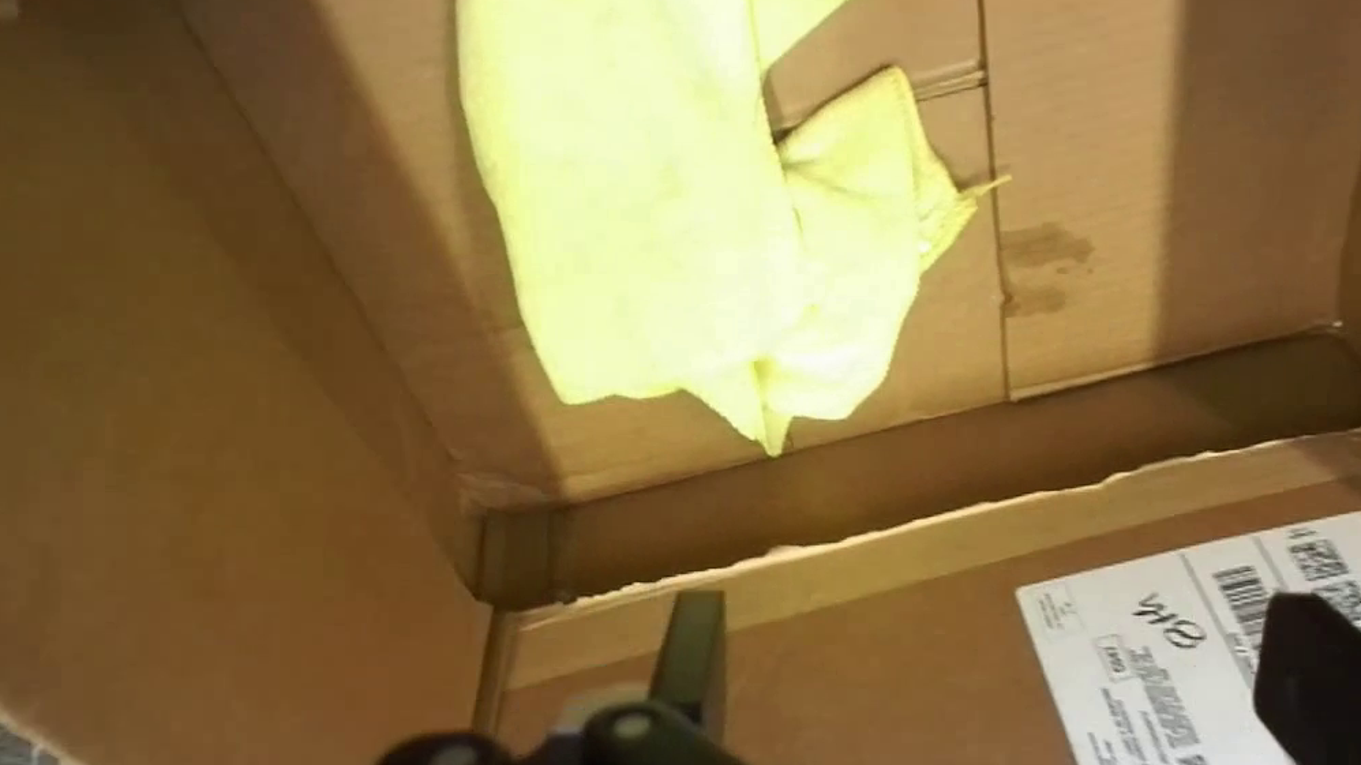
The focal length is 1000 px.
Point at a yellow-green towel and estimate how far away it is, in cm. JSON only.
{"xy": [722, 254], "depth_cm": 38.9}
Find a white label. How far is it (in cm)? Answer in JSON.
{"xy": [1146, 626], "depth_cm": 40.1}
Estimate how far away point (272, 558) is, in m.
0.308
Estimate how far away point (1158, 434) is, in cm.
50.2
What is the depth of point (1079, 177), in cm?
45.8
